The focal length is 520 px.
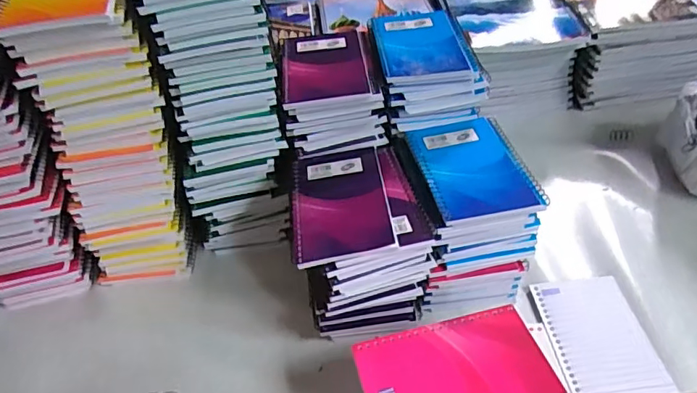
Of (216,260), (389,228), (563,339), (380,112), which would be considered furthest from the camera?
(216,260)

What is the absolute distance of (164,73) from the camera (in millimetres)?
431

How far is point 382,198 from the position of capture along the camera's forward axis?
1.460ft

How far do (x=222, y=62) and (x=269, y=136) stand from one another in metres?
0.087

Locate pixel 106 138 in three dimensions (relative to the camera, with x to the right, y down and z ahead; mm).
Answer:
(-207, -50, 450)

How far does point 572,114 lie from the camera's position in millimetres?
703

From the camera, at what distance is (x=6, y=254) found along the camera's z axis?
0.476m

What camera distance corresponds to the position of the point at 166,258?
53.9 centimetres

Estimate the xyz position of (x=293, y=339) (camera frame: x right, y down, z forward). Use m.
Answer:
(-0.051, 0.132, 0.485)

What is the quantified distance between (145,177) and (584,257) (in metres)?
0.428

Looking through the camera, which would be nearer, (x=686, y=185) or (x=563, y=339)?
(x=563, y=339)

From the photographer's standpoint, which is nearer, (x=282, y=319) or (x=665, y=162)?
(x=282, y=319)

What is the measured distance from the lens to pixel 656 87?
681mm

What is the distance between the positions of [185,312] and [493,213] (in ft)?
0.998

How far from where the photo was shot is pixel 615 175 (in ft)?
2.011

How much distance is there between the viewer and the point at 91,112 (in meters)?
0.431

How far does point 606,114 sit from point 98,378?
2.158ft

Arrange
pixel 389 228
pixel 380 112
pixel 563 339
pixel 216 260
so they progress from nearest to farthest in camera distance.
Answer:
1. pixel 389 228
2. pixel 563 339
3. pixel 380 112
4. pixel 216 260

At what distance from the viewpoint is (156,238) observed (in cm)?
52.3

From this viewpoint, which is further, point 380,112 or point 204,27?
point 380,112

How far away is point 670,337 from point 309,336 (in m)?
0.318

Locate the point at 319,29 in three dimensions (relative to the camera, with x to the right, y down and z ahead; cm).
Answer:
(-3.9, -22.7, 71.3)
